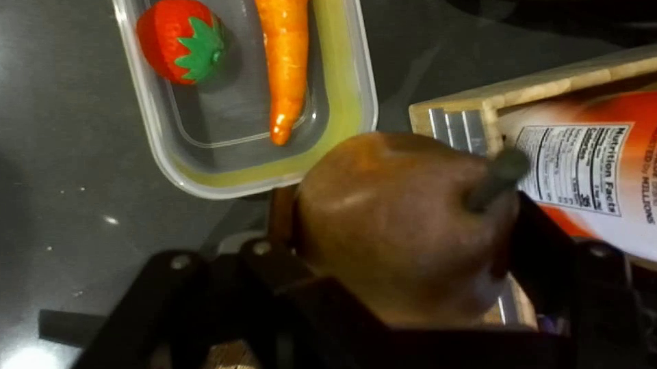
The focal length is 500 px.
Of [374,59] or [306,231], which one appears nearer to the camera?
[306,231]

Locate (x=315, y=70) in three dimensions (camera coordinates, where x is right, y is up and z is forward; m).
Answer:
(-0.008, 0.070, 0.303)

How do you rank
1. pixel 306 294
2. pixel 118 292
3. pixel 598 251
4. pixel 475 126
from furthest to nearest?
pixel 118 292, pixel 475 126, pixel 598 251, pixel 306 294

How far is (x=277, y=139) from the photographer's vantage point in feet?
0.941

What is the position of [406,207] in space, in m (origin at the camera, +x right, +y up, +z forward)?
(0.020, -0.006, 0.128)

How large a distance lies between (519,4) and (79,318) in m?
0.347

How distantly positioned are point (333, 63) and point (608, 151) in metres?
0.145

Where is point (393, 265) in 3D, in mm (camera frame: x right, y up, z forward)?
(16, -20, 128)

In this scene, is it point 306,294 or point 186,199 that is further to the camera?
point 186,199

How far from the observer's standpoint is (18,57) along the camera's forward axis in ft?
0.852

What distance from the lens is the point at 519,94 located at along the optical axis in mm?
258

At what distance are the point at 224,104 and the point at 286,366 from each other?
0.707 ft

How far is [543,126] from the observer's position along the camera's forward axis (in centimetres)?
25.4

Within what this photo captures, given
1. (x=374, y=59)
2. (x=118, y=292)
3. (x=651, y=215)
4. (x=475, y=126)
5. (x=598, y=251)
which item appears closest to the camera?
(x=598, y=251)

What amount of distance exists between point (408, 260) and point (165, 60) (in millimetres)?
174

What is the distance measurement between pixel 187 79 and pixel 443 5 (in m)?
0.181

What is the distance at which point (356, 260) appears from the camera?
0.431 feet

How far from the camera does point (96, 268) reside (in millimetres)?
284

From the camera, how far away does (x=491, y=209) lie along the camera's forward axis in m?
0.131

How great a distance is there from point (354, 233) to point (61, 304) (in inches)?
8.82

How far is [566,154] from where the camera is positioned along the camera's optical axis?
233 mm

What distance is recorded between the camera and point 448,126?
11.36 inches

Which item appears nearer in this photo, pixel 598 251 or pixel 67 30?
pixel 598 251
